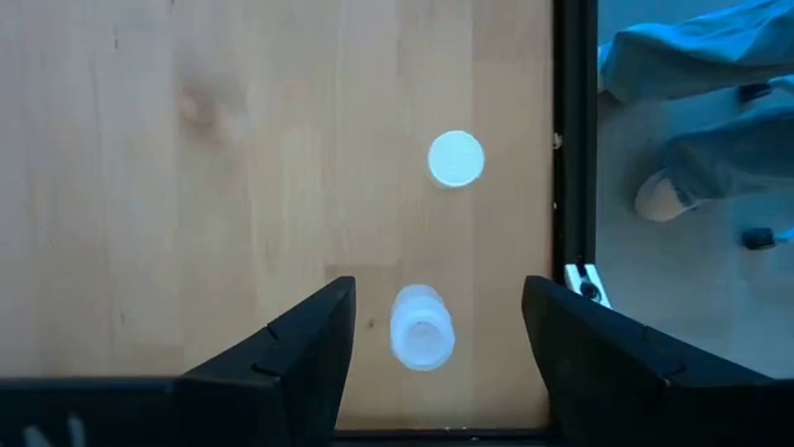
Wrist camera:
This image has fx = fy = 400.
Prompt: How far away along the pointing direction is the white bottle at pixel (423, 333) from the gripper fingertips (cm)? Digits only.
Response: 7.2

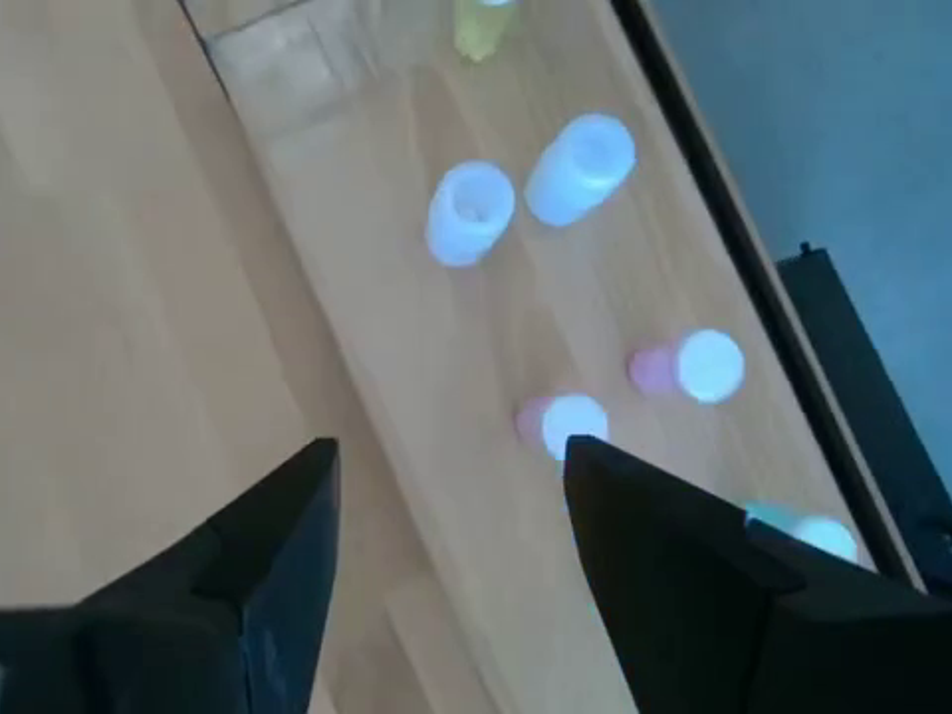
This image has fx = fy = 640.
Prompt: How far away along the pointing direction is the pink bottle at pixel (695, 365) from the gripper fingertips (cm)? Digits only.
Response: 13.0

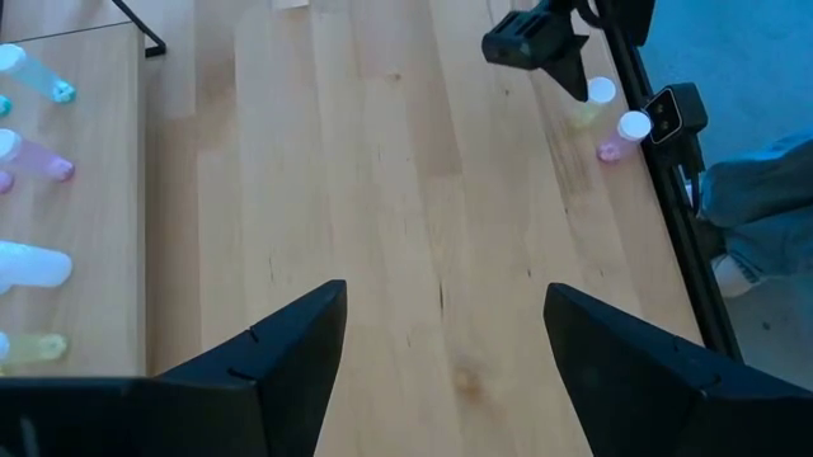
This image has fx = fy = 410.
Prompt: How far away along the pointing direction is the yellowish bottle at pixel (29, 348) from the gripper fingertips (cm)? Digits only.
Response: 19.5

